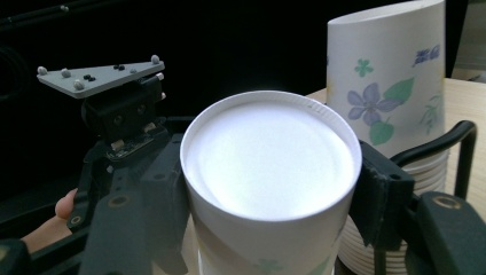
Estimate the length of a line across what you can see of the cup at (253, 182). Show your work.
Physical size ~ 4.9 cm
Endpoints: (186, 182), (355, 182)
Apparent size = 355 - 186 = 169 px
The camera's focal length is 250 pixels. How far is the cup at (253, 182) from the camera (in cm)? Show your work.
Distance from the camera = focal length * physical size / apparent size = 250 * 4.9 / 169 = 7.2 cm
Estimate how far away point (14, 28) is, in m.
0.934
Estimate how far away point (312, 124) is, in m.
0.089
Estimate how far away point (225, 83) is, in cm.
114.5
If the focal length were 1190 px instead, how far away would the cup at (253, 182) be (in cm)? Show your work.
Distance from the camera = focal length * physical size / apparent size = 1190 * 4.9 / 169 = 34.5 cm
